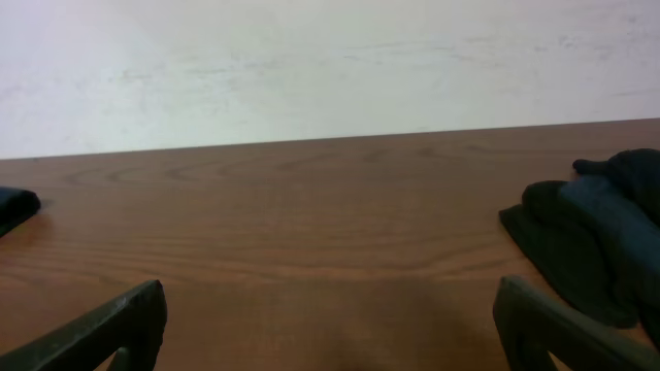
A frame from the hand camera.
The black garment near (553, 230) on the left side of the tool? True or false?
false
